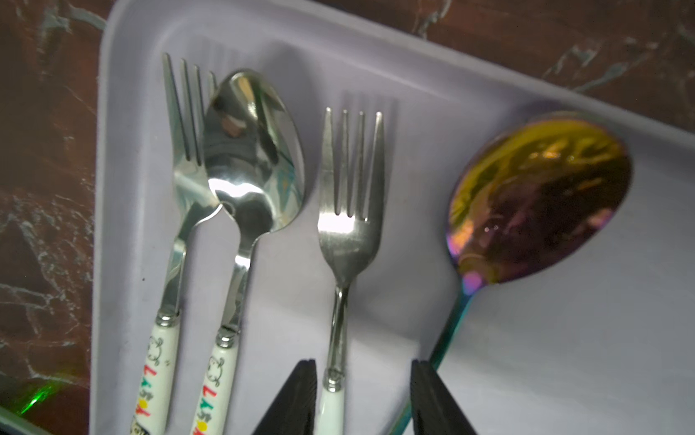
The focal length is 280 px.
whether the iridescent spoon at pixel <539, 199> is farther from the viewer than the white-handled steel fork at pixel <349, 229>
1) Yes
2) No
2
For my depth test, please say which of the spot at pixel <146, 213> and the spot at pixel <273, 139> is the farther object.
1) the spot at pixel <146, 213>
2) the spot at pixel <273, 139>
1
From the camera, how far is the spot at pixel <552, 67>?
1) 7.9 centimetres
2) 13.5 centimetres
1
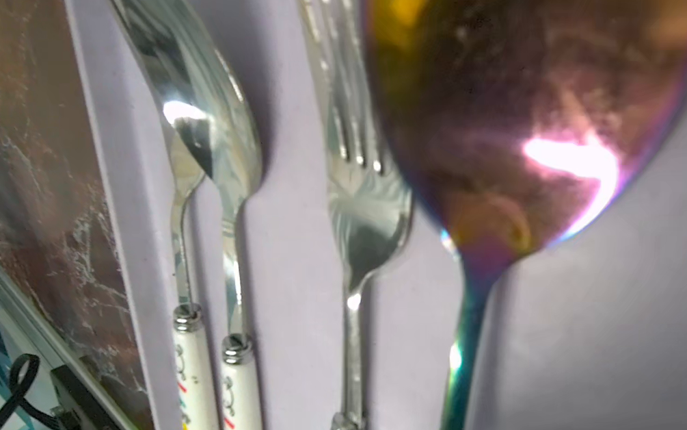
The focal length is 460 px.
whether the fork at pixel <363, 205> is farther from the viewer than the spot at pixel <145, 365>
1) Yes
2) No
2
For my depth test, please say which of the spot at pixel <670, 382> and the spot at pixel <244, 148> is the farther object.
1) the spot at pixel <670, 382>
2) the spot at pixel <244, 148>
2
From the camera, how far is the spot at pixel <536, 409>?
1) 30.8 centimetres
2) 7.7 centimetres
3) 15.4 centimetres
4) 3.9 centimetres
2
